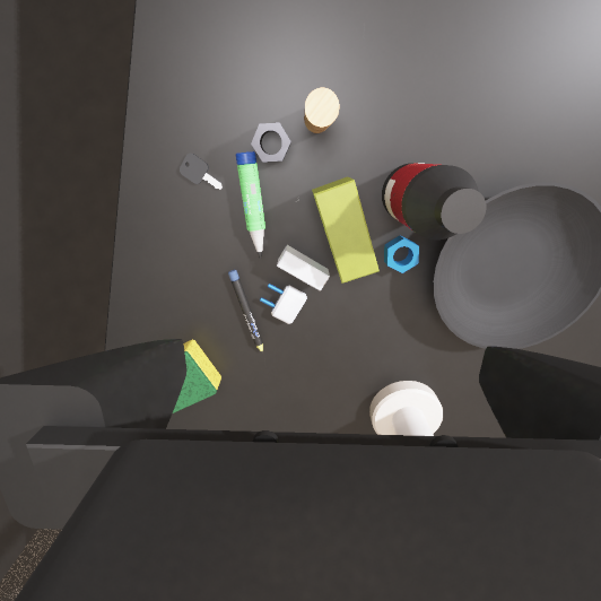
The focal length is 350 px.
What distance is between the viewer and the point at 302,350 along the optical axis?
1.396 ft

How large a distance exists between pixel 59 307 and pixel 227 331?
0.625m

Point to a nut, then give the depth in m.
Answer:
(259,137), 0.320 m

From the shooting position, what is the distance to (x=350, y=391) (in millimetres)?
449

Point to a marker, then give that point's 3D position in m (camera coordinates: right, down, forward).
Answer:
(251, 198), at (-0.047, -0.099, 0.339)

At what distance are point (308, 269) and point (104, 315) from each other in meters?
0.942

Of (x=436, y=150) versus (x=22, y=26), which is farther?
(x=22, y=26)

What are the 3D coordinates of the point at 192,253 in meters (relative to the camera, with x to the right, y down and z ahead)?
(-0.117, -0.051, 0.379)

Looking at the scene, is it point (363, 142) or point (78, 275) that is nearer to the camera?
point (363, 142)

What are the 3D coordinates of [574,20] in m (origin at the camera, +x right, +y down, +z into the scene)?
(0.235, -0.240, 0.300)

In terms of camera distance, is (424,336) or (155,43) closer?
(155,43)

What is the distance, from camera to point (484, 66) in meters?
0.313

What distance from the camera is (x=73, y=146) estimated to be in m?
0.716

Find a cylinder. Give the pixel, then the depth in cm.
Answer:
(321, 110), 25.6 cm

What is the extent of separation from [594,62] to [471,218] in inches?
8.90

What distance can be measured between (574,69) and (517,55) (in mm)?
54

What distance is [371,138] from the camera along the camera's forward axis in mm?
335

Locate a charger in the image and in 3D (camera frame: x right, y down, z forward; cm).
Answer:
(286, 303), at (-1.5, 0.3, 38.6)

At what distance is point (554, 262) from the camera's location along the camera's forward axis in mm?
377

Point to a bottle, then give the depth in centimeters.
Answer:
(434, 199), 25.0 centimeters

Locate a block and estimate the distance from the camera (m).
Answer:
[346, 228], 0.319 m

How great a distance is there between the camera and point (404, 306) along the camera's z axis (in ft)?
1.321

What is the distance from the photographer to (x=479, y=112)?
12.86 inches
